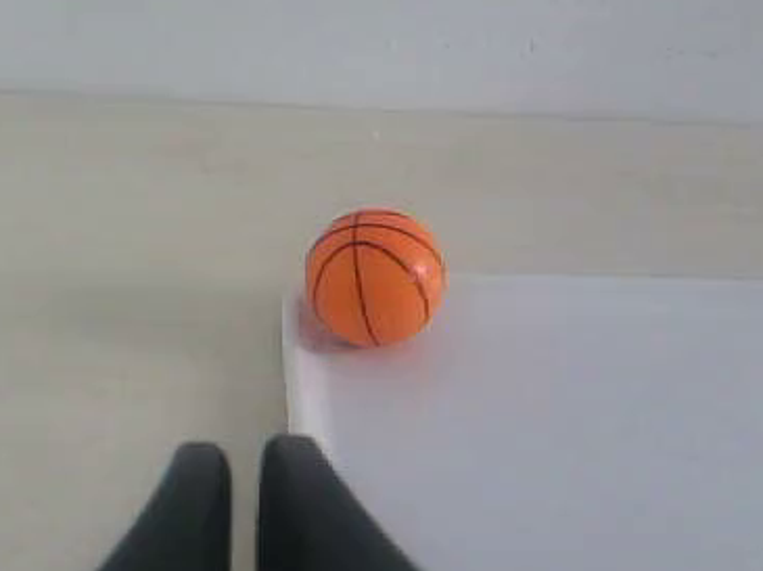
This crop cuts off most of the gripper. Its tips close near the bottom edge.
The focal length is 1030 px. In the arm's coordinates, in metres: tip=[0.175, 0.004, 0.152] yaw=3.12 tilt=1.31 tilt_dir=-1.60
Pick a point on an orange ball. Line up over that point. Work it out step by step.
Orange ball: pixel (375, 275)
Going straight down, the gripper lands: below the image
Gap right in the image ≈ 0.057 m
Gap up in the image ≈ 0.266 m
Image right, in the arm's axes = (cos(yaw), sin(yaw)) = (cos(3.12), sin(3.12)) = (-1.000, 0.022)
Image up, in the arm's axes = (-sin(yaw), cos(yaw)) = (-0.022, -1.000)
Move = gap right · image right + gap up · image up = 0.057 · (-1.000, 0.022) + 0.266 · (-0.022, -1.000) = (-0.063, -0.265) m
New position = tip + move = (0.175, 0.004) + (-0.063, -0.265) = (0.112, -0.261) m
Length of the move = √((-0.063)² + (-0.265)²) = 0.272 m
Lined up to begin with (within 0.02 m)? 0.272 ≥ 0.02, so no
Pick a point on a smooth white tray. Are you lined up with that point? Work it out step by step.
Smooth white tray: pixel (667, 500)
Going straight down, the gripper lands: below the image
Gap right in the image ≈ 0.161 m
Gap up in the image ≈ 0.187 m
Image right, in the arm's axes = (cos(yaw), sin(yaw)) = (cos(3.12), sin(3.12)) = (-1.000, 0.022)
Image up, in the arm's axes = (-sin(yaw), cos(yaw)) = (-0.022, -1.000)
Move = gap right · image right + gap up · image up = 0.161 · (-1.000, 0.022) + 0.187 · (-0.022, -1.000) = (-0.165, -0.183) m
New position = tip + move = (0.175, 0.004) + (-0.165, -0.183) = (0.010, -0.179) m
Length of the move = √((-0.165)² + (-0.183)²) = 0.246 m
Lined up (within 0.02 m)? 0.246 ≥ 0.02, so no
